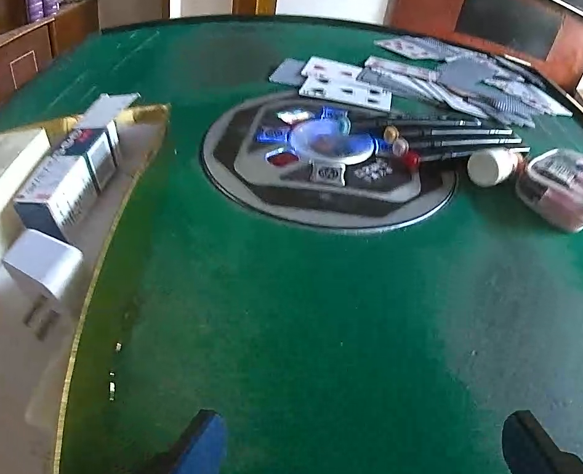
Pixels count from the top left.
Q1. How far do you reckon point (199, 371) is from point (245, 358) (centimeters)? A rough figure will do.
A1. about 2 cm

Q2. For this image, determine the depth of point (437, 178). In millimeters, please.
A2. about 265 mm

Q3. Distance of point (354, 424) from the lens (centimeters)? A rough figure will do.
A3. about 14 cm

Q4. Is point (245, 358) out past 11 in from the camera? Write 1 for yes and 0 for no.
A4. 0

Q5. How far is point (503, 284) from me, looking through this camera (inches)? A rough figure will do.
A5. about 8 in

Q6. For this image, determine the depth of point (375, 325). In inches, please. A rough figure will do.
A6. about 7 in

